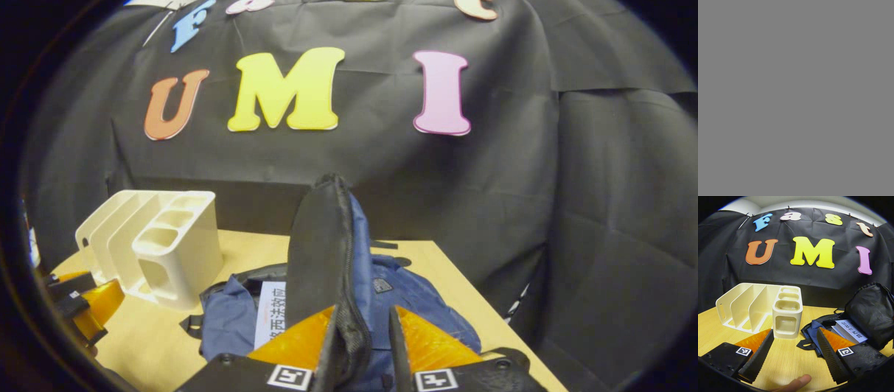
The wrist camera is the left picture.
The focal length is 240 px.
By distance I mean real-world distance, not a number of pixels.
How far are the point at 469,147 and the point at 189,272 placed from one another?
75.0 cm

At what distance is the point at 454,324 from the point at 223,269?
50.7 cm

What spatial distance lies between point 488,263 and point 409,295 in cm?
48.1

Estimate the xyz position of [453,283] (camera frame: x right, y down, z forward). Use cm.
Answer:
(24.0, 22.2, 48.4)

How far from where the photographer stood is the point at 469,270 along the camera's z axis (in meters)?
0.694

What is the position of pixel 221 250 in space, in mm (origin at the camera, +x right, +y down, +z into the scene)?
(-358, 160, 591)

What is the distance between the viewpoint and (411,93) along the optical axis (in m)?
0.604

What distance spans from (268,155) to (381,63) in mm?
450

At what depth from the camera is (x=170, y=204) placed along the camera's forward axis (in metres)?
0.423

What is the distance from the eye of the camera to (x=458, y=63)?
562 mm

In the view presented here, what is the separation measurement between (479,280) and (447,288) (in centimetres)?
33.5

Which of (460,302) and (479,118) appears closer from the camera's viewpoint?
(460,302)

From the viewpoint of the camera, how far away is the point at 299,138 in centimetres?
66.2

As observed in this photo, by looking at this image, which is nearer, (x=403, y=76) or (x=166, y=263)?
(x=166, y=263)

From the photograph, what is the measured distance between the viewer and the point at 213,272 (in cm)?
44.0

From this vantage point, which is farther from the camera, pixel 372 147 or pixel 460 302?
pixel 372 147

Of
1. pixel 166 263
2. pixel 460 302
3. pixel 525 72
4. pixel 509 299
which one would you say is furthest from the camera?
pixel 509 299

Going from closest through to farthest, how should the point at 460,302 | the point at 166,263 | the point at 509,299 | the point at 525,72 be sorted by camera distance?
the point at 166,263
the point at 460,302
the point at 525,72
the point at 509,299

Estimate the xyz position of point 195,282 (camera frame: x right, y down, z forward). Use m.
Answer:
(-0.290, 0.169, 0.355)

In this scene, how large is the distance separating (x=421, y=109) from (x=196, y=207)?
0.625m

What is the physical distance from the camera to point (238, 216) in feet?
2.352

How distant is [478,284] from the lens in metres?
0.694

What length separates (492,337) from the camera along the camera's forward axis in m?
0.288
